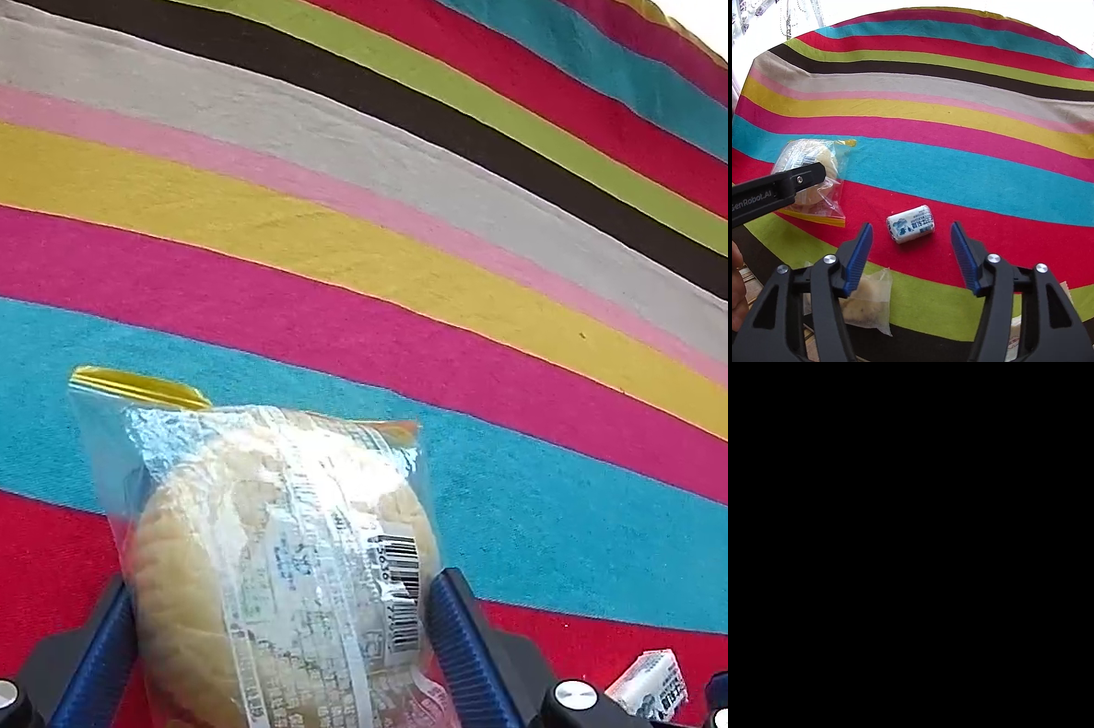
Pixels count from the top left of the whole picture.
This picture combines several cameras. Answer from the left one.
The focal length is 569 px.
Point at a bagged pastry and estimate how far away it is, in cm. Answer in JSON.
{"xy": [284, 603], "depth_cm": 9.6}
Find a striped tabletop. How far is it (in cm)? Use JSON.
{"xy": [192, 219], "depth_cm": 20.1}
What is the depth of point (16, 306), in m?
0.165
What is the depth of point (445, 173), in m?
0.259
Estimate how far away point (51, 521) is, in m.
0.137
